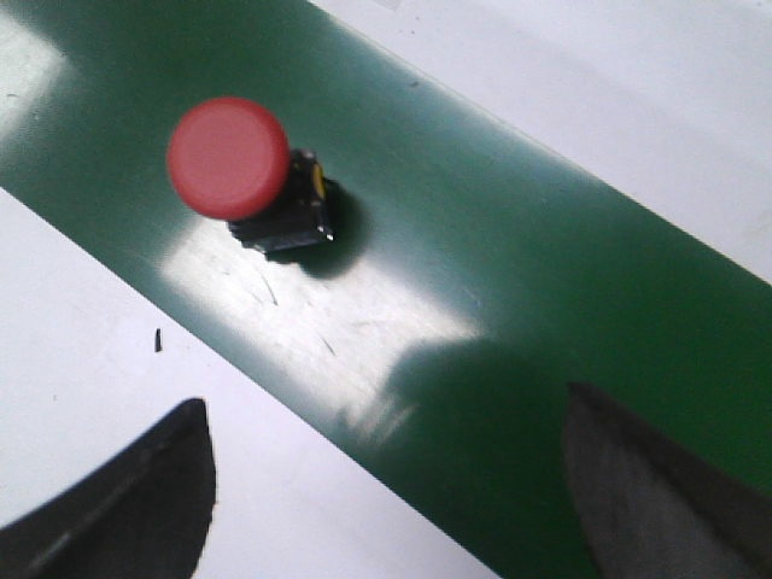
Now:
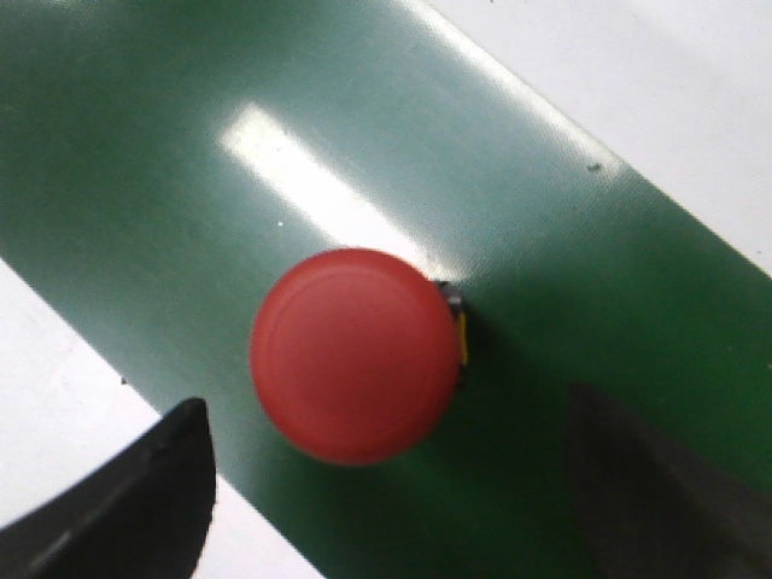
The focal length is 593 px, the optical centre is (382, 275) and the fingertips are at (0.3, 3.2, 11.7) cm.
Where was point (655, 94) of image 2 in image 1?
[541, 86]
